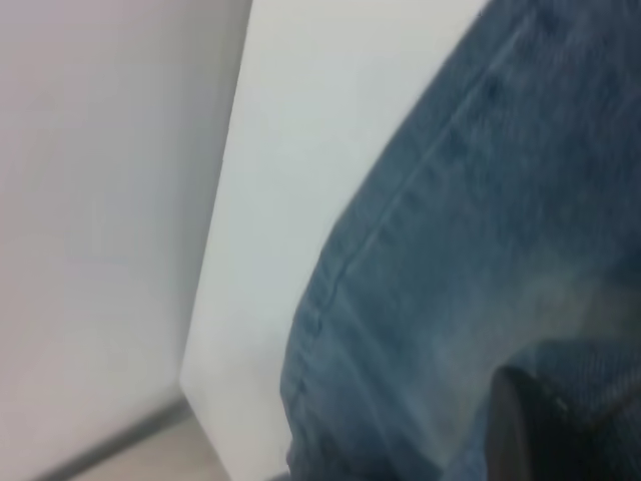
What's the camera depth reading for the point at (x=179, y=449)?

904 millimetres

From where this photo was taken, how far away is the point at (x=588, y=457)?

117 millimetres

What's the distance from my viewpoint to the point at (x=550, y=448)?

94 millimetres

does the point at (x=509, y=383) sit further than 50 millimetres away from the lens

yes

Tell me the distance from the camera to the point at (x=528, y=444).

94 millimetres

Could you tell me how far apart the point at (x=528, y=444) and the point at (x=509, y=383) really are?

25 millimetres

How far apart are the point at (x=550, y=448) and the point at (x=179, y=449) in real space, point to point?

885 millimetres

